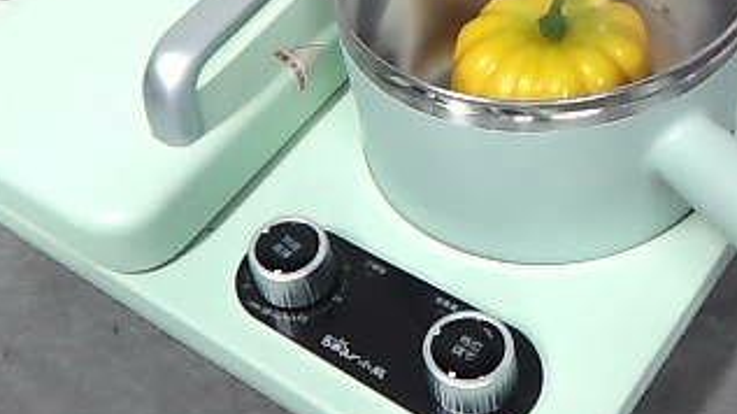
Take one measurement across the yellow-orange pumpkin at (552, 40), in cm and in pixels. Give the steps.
Actual size ~ 7.7 cm
Endpoints: (454, 40), (649, 40)
Size in the image = 649 - 454 = 195 px
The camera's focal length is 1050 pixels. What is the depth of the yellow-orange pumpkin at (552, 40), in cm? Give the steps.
Depth = focal length * actual size / size in the image = 1050 * 7.7 / 195 = 41.5 cm
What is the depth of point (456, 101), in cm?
35.8
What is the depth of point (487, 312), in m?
0.384
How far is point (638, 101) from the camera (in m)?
0.347
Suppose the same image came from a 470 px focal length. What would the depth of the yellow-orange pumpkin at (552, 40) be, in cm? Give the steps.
Depth = focal length * actual size / size in the image = 470 * 7.7 / 195 = 18.6 cm
